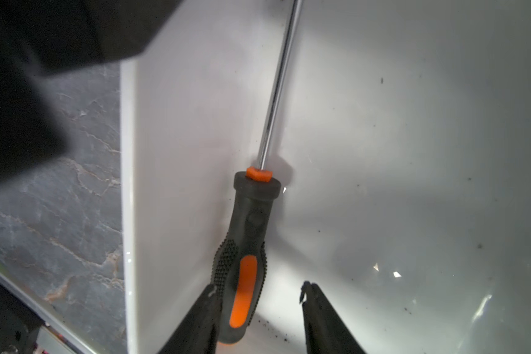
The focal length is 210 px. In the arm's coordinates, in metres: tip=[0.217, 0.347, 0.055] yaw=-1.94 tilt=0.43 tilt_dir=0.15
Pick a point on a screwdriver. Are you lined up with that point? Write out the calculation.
Screwdriver: at (238, 274)
Where the gripper would land: (267, 275)
Offset right in the image ≈ -0.013 m
Offset up in the image ≈ 0.006 m
Image right, in the arm's axes = (cos(yaw), sin(yaw)) = (cos(-1.94), sin(-1.94)) = (-0.361, -0.933)
Image up, in the arm's axes = (-sin(yaw), cos(yaw)) = (0.933, -0.361)
Move = offset right × image right + offset up × image up = -0.013 × (-0.361, -0.933) + 0.006 × (0.933, -0.361) = (0.010, 0.010) m
Target = tip + move = (0.217, 0.347) + (0.010, 0.010) = (0.227, 0.357) m
Distance to move = √(0.010² + 0.010²) = 0.014 m
Lined up (within 0.02 m)? 0.014 < 0.02, so yes
